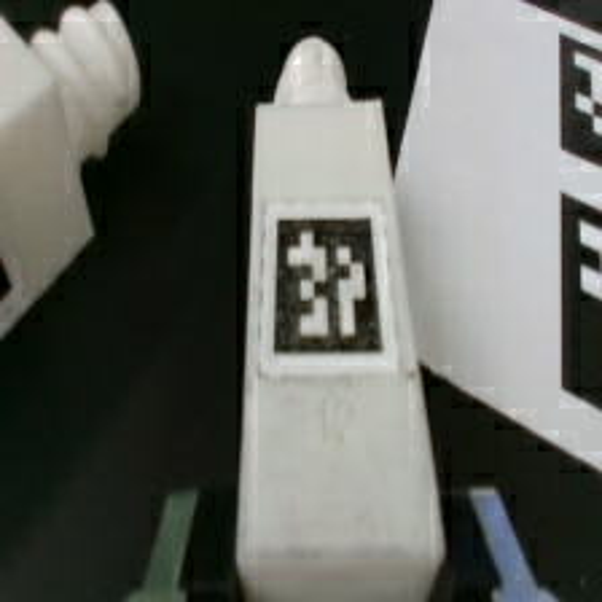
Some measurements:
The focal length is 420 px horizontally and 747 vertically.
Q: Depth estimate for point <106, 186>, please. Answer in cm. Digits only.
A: 13.5
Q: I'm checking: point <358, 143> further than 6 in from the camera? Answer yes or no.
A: No.
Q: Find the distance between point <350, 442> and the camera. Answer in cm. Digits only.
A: 6.7
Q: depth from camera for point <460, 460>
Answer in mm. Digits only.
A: 103
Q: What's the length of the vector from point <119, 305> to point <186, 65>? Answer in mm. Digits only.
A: 68
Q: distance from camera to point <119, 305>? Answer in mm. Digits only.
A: 118
